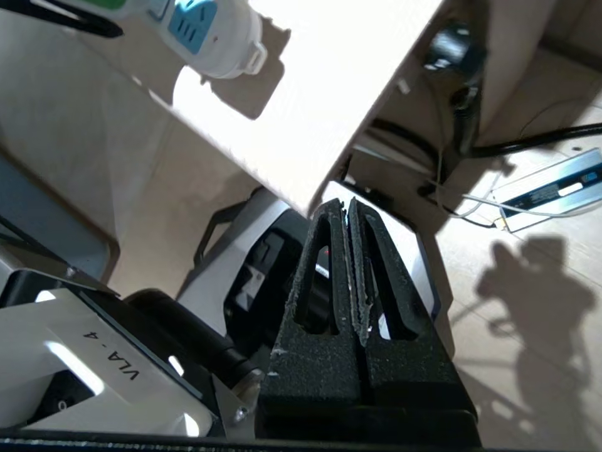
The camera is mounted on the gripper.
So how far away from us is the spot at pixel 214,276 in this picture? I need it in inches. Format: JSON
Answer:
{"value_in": 34.5}
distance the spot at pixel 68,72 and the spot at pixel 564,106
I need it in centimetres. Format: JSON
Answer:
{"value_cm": 149.3}
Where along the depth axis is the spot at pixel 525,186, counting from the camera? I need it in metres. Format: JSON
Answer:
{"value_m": 0.871}
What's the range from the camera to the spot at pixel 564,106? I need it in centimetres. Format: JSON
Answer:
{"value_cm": 84.3}
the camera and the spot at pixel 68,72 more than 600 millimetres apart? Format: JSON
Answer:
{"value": true}
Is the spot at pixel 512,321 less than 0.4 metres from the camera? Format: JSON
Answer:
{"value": false}
